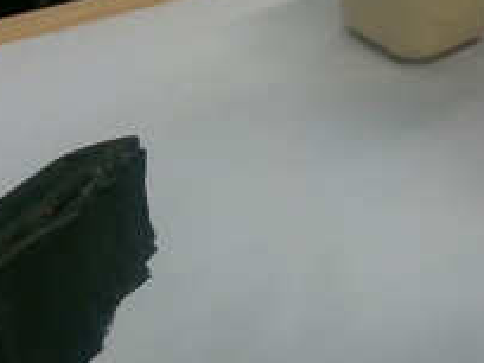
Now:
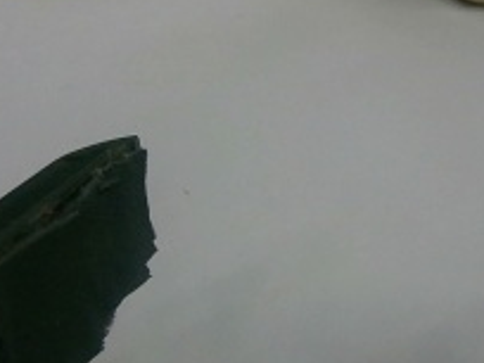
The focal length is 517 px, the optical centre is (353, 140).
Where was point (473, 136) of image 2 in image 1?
[406, 207]
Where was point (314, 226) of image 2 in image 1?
[249, 322]
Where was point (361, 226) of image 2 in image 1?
[296, 318]
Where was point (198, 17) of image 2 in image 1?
[131, 91]
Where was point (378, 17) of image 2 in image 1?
[313, 81]
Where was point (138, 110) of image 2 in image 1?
hidden
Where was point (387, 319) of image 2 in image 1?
out of view
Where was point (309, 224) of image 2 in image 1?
[244, 319]
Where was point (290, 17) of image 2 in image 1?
[226, 86]
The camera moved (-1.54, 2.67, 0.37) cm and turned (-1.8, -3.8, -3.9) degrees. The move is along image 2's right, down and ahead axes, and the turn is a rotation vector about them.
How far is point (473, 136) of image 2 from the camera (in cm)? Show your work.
In image 1: (406, 207)
Lens distortion: small
Without the rotation = (406, 207) rotated by (1.8, 3.8, 3.9) degrees = (436, 196)
Shift in y = 196 - 136 = 60 px
Pixels from centre = 196 - 140 = 56 px
Depth = (focal length * move down - pixels from centre * move ahead) / shift = (517 * 2.67 - 56 * 0.37) / 60 = (1380.39 - 20.72) / 60 = 1359.67 / 60 = 22.7 cm
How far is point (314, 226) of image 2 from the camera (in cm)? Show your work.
In image 1: (249, 322)
Lens distortion: small
Without the rotation = (249, 322) rotated by (1.8, 3.8, 3.9) degrees = (274, 296)
Shift in y = 296 - 226 = 70 px
Pixels from centre = 296 - 140 = 156 px
Depth = (focal length * move down - pixels from centre * move ahead) / shift = (517 * 2.67 - 156 * 0.37) / 70 = (1380.39 - 57.72) / 70 = 1322.67 / 70 = 18.9 cm
